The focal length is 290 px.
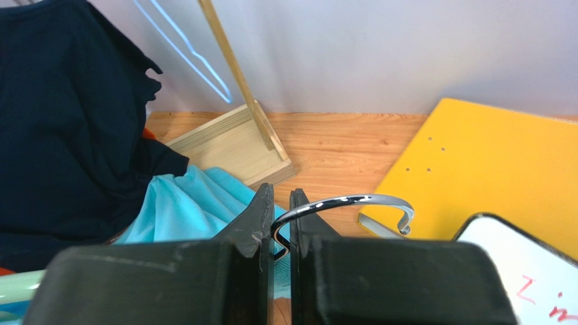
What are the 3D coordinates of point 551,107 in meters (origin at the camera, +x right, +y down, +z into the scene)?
(0.559, -0.114, 0.605)

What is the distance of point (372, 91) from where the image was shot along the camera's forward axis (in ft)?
2.21

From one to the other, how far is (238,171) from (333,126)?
0.26 m

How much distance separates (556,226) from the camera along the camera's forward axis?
0.39 metres

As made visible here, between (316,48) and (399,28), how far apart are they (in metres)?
0.16

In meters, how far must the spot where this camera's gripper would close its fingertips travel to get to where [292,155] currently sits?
0.57

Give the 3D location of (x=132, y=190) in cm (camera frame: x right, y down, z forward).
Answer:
(-33.1, 6.4, 62.9)

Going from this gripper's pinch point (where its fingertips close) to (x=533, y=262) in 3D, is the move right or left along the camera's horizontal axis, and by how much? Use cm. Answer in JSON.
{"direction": "right", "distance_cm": 28.2}

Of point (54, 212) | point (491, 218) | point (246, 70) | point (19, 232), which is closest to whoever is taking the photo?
point (491, 218)

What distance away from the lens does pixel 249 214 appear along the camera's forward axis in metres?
0.10

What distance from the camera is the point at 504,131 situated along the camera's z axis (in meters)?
0.51

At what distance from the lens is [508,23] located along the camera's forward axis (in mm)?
485

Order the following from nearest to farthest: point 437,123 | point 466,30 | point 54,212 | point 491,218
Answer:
1. point 491,218
2. point 54,212
3. point 466,30
4. point 437,123

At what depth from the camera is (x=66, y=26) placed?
0.47 m

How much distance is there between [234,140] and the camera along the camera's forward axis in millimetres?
775

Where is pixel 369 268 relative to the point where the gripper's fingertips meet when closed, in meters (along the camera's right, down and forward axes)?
(0.010, -0.005, -0.117)

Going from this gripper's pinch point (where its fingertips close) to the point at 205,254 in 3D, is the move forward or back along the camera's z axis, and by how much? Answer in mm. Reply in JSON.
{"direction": "back", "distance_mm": 109}

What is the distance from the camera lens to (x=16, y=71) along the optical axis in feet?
1.34

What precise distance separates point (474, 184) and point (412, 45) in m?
0.28

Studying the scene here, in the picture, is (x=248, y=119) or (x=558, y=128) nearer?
(x=558, y=128)

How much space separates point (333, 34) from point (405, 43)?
13.9cm

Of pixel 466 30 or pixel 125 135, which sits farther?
pixel 125 135

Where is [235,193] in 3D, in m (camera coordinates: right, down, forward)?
(-0.109, 0.071, 0.637)

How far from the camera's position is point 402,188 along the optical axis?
515mm

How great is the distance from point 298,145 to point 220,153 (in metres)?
0.20

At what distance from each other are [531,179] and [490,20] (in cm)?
27.3
